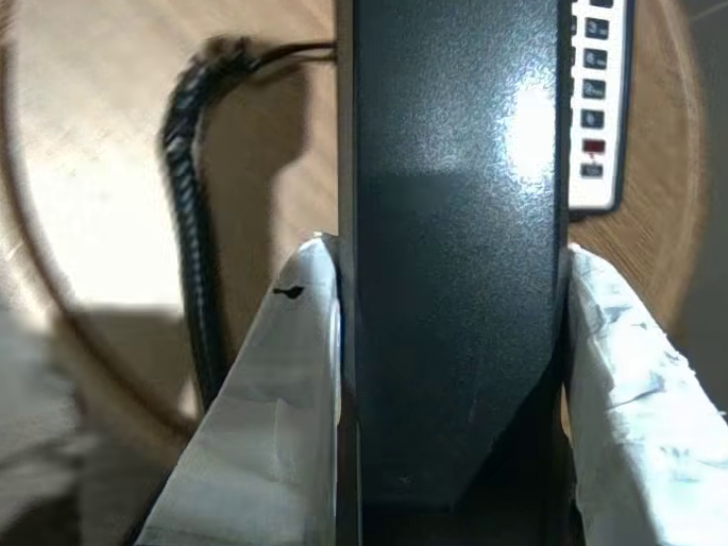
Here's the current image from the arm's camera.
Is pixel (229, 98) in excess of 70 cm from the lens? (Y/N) N.
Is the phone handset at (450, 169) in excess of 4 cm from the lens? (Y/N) Y.
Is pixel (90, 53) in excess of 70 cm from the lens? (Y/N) N.
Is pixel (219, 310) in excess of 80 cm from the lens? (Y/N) N.
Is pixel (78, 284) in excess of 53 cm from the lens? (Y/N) N.
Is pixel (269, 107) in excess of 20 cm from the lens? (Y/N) Y.
